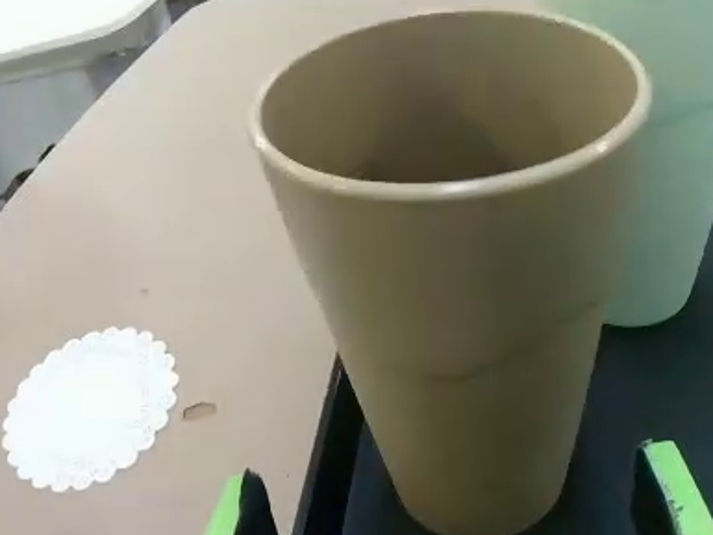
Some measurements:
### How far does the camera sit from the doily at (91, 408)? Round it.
30 cm or so.

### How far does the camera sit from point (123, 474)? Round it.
27 cm or so.

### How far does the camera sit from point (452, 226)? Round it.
11 cm or so.

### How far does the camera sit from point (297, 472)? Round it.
26 cm or so.

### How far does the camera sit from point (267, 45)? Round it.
60 cm or so.

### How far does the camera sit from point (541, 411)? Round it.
16 cm or so.

